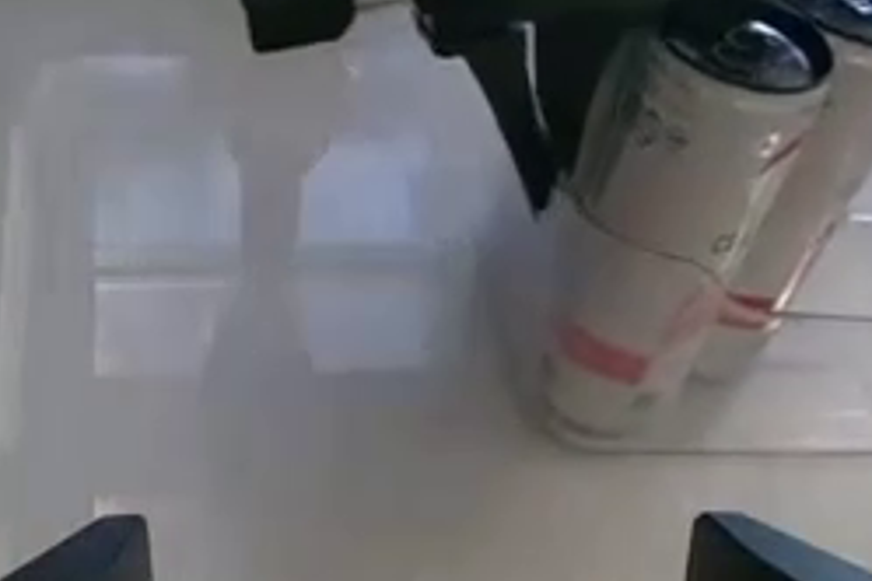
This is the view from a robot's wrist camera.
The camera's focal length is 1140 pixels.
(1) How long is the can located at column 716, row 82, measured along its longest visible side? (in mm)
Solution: 164 millimeters.
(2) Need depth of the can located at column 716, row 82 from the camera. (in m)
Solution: 0.332 meters.
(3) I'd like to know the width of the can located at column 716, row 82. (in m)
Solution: 0.061 meters.
